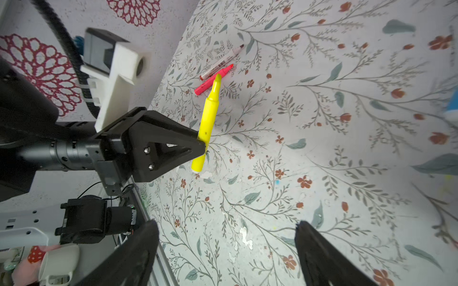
### To measure how far the pink-red pen at (198, 91) is from the gripper, holding the tape's zero end at the gripper, which way would the tape run as seen from the camera, right or left?
Left

### Reading the camera's view from left to right, is the gripper reached before the pink-red pen at (198, 91)?
No

